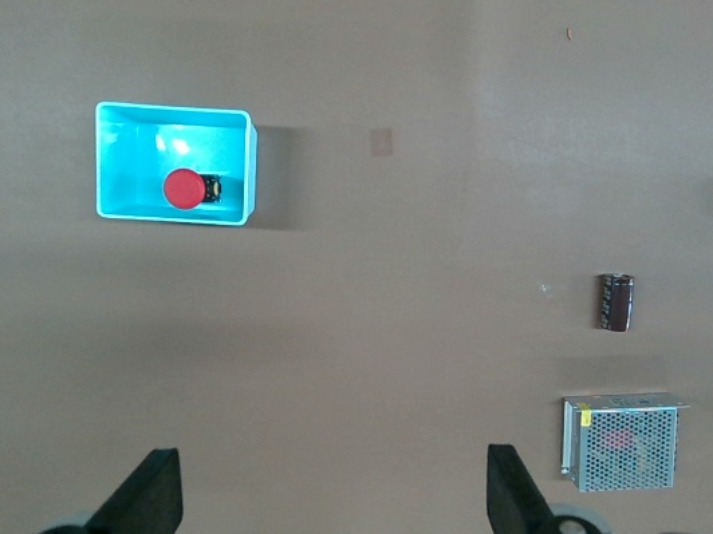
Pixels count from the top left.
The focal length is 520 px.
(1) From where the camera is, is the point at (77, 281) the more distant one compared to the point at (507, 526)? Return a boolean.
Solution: True
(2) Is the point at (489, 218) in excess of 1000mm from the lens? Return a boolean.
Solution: False
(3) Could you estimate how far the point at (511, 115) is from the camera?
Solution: 556mm.
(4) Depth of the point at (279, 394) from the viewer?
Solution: 603mm.
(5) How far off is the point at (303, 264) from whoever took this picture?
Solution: 581mm.
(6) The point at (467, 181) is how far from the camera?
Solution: 567mm.
